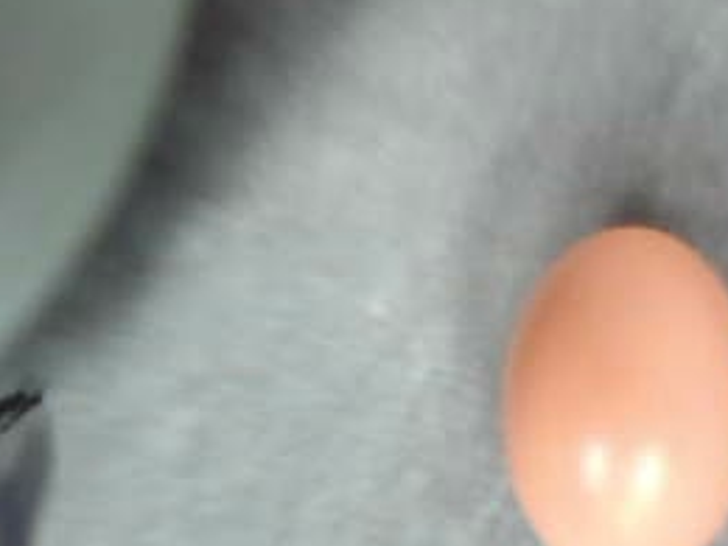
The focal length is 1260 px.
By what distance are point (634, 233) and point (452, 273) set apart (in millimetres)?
44

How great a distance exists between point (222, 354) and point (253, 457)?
0.021 m

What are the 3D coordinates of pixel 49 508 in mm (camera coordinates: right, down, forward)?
(-59, 44, 253)

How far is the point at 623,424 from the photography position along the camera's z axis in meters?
0.197

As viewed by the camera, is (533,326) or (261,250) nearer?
(533,326)

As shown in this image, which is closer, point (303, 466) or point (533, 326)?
point (533, 326)

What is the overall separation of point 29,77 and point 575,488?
0.341 feet

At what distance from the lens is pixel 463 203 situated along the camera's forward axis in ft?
0.798

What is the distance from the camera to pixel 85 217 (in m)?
0.226

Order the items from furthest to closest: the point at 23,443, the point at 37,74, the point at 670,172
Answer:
1. the point at 670,172
2. the point at 37,74
3. the point at 23,443

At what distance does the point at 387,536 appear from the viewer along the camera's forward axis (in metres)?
0.239

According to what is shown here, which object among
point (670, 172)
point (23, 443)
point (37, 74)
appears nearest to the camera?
point (23, 443)

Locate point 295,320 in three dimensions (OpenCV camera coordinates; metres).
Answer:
(-0.013, 0.009, 0.247)

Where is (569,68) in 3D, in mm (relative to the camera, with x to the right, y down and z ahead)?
(40, -40, 241)

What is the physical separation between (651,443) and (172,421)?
9.7 centimetres

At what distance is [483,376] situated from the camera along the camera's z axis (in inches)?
9.40

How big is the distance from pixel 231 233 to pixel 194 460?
44mm

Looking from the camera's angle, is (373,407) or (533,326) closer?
(533,326)

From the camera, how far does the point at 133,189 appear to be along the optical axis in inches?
10.14

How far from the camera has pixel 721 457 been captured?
0.199 meters

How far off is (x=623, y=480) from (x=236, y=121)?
10.7 centimetres

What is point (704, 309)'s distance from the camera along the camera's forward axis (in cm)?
20.0

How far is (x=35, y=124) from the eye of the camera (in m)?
0.196
